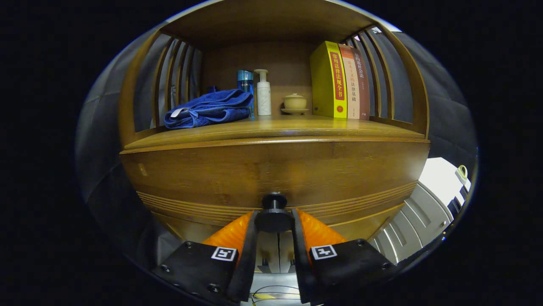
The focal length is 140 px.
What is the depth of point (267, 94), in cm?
43.5
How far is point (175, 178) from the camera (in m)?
0.136
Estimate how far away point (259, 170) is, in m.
0.133
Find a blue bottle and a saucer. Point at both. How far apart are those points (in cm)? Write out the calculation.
Blue bottle: at (244, 75), depth ~ 38.4 cm
Saucer: at (293, 111), depth ~ 41.3 cm
Gap across the image ~ 22.6 cm
Depth gap = 41.3 - 38.4 = 2.9 cm
Distance = sqrt(gap across the image**2 + depth gap**2) = sqrt(22.6**2 + 2.9**2) = 22.8 cm
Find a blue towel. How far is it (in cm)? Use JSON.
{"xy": [221, 106], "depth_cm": 22.2}
